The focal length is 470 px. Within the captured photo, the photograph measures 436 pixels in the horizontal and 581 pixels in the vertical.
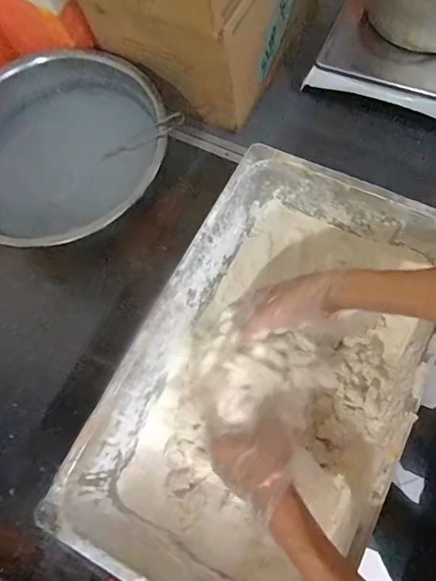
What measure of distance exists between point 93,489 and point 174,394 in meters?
0.160

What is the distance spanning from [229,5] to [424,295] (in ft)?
1.889

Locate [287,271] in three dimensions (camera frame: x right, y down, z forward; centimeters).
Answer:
(10.9, -3.0, 71.8)

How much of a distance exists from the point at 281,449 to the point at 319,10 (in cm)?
71.8

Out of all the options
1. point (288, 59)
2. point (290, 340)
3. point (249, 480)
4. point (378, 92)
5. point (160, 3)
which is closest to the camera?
point (249, 480)

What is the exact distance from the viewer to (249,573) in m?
0.594

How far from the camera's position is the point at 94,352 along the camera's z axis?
0.780 m

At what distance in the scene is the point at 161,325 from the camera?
2.027ft

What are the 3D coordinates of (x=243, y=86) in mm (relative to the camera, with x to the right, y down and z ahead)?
(48, -371, 827)

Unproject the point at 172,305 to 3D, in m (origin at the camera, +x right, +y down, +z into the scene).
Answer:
(-0.054, 0.017, 0.601)

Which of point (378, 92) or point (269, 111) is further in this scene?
point (269, 111)

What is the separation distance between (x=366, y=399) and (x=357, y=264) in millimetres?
205

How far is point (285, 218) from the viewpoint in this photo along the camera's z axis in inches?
27.76

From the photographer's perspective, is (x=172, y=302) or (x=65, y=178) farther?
(x=65, y=178)

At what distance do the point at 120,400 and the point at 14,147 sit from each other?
453 mm

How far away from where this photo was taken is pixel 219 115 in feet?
2.728

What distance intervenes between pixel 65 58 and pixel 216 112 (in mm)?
254

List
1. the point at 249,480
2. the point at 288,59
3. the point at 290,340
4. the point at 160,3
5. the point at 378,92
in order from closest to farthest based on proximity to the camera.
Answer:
the point at 249,480, the point at 290,340, the point at 160,3, the point at 378,92, the point at 288,59

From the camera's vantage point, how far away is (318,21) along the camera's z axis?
782 mm

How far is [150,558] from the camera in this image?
1.828 ft

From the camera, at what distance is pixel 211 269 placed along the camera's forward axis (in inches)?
27.06

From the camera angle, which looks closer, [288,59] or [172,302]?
[172,302]

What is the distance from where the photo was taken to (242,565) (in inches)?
23.64
